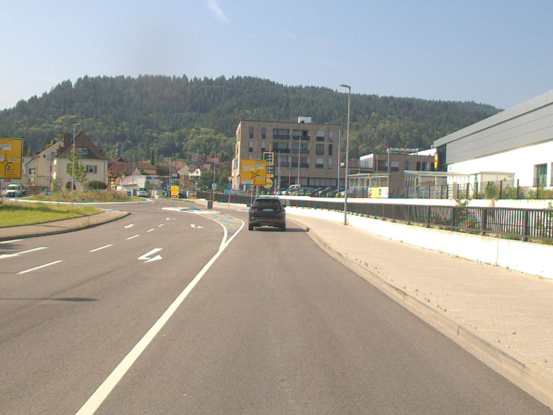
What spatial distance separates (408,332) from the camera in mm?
8472

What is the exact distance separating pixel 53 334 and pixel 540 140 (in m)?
44.7

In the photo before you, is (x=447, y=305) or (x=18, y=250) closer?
(x=447, y=305)

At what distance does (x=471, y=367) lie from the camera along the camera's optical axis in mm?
6708

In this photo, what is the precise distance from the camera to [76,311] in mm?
9673

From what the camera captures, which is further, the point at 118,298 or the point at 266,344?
the point at 118,298

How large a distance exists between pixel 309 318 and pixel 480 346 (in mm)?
2532

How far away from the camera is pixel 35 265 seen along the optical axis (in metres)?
16.6

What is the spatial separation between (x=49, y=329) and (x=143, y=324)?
44.5 inches

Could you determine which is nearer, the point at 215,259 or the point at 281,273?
the point at 281,273

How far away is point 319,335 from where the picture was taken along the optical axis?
822 cm

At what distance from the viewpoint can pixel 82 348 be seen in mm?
7422

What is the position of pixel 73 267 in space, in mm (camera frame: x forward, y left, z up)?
(16082, 4628, -1297)

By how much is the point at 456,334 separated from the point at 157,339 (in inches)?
137

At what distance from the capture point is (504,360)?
706cm

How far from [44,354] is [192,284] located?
6079 mm

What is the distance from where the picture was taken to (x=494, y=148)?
58147 mm

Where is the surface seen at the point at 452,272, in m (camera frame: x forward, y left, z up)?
(14.61, -3.64, -1.28)

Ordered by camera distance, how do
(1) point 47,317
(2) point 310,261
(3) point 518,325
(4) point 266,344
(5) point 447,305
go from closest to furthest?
(4) point 266,344 → (3) point 518,325 → (1) point 47,317 → (5) point 447,305 → (2) point 310,261

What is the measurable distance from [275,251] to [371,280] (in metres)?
7.95

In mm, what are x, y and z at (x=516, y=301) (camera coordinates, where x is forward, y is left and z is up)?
(10457, -3559, -1319)

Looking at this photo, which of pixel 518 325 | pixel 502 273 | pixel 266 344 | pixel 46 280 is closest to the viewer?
pixel 266 344

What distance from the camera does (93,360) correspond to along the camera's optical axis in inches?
266
